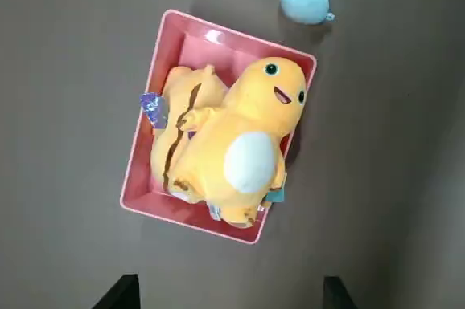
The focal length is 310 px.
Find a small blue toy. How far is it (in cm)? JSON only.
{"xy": [304, 2], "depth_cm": 48.7}
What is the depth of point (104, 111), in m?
0.58
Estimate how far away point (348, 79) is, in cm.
57.8
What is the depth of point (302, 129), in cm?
59.4
